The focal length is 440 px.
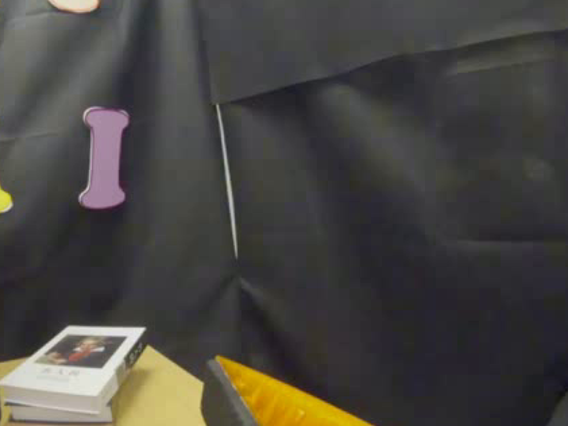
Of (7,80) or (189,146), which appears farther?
(189,146)

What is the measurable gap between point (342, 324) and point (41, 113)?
0.951 metres

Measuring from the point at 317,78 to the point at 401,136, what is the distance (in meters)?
0.256

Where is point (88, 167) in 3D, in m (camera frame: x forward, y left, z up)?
(0.991, 0.484, 0.131)

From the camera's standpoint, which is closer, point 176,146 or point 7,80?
point 7,80

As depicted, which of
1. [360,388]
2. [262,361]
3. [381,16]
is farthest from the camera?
[262,361]

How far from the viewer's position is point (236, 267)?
1300 mm

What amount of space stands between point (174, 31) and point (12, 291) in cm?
94.3

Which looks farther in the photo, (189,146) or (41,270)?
(189,146)

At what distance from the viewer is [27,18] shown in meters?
0.868

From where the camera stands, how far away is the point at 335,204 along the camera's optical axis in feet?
3.366

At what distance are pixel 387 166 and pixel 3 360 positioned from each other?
104.6 cm

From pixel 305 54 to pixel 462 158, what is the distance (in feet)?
1.495

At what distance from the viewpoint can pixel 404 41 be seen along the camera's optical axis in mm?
811

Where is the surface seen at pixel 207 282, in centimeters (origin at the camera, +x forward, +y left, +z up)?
(124.4, 21.9, -23.1)

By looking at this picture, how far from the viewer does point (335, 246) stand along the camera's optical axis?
104.5 centimetres

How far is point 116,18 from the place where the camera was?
1.032 m

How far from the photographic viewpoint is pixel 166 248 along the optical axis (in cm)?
115.4

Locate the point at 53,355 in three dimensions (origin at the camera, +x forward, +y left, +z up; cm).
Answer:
(63.5, 37.8, -29.2)

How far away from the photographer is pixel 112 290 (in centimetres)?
106.4

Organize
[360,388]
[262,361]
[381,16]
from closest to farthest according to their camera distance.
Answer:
[381,16] → [360,388] → [262,361]

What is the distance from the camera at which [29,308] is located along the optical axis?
90.0cm

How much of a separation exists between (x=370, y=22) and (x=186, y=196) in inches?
28.00
